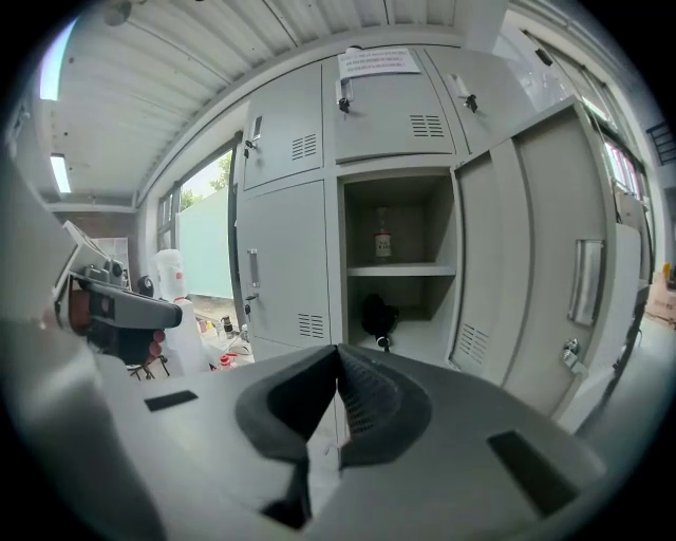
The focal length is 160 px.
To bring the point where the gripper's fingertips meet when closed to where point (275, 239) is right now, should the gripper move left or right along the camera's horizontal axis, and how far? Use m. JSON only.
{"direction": "left", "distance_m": 0.152}

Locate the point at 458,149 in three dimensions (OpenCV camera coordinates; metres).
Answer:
(0.253, -0.247, 0.238)

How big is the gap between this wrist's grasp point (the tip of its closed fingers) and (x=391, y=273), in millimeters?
288

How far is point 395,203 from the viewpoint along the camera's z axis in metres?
0.603

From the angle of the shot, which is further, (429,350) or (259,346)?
(259,346)

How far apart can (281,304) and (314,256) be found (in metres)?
0.162

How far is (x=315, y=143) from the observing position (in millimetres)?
330

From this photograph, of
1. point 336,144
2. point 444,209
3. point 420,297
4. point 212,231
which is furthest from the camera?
point 212,231

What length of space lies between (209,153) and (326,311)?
2480 mm

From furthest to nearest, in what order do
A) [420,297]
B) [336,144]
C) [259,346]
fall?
[420,297], [259,346], [336,144]

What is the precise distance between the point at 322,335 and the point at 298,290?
12.7 cm

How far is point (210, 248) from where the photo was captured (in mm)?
1599

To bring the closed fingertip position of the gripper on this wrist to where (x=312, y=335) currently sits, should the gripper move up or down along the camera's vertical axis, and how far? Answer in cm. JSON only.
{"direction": "down", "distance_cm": 11.8}

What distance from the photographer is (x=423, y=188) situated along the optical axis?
43.2 cm

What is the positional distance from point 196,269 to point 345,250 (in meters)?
2.398

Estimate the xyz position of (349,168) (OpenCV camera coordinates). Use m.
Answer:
(0.025, -0.217, 0.315)

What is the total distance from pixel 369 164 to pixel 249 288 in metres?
0.450

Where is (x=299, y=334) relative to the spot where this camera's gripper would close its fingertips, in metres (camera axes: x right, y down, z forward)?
(-0.093, 0.122, 0.289)

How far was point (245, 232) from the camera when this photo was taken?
0.417 metres

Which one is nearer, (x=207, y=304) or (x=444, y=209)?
(x=444, y=209)

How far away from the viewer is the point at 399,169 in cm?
28.9

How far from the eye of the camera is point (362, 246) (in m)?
0.684

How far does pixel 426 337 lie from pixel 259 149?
2.412ft

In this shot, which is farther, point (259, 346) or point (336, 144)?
point (259, 346)

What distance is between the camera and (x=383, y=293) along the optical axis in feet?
2.335

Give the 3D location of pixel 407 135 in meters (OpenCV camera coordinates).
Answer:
(0.147, -0.279, 0.263)

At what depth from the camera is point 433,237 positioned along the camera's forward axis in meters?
0.493
